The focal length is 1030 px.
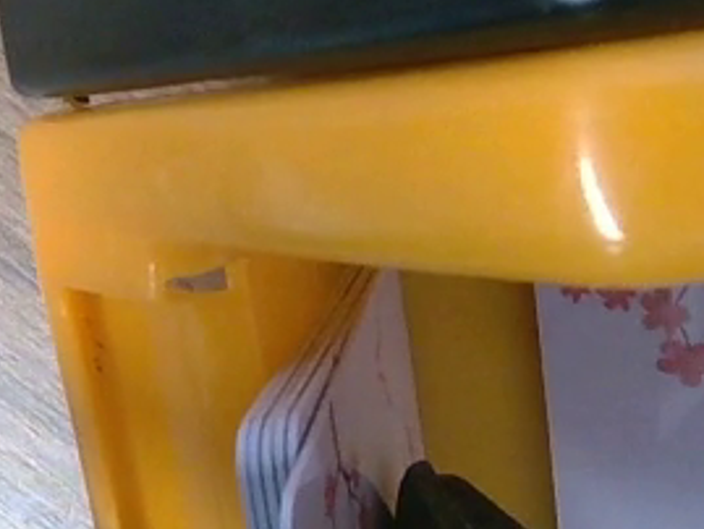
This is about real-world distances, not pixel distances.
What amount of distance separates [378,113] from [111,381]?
4.4 cm

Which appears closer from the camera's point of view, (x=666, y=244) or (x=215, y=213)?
(x=666, y=244)

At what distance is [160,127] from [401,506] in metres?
0.048

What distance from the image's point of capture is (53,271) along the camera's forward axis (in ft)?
0.289

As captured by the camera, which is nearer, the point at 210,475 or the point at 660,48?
the point at 660,48

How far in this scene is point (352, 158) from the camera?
5.4 cm

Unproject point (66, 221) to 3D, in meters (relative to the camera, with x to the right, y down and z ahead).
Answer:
(-0.024, -0.004, 0.084)

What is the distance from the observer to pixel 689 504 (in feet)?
0.411

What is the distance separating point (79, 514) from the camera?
13.2cm

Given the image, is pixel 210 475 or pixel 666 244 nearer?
pixel 666 244

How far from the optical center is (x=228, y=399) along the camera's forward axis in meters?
0.080

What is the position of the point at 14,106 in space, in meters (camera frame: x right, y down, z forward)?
(-0.041, -0.019, 0.121)

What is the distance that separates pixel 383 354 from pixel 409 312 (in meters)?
0.018

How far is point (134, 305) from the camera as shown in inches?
3.21

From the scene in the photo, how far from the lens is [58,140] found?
83mm

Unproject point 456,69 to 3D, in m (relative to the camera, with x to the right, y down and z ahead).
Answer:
(0.005, -0.009, 0.050)

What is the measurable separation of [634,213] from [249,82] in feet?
0.092

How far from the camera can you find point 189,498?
0.084 m

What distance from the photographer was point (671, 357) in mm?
121
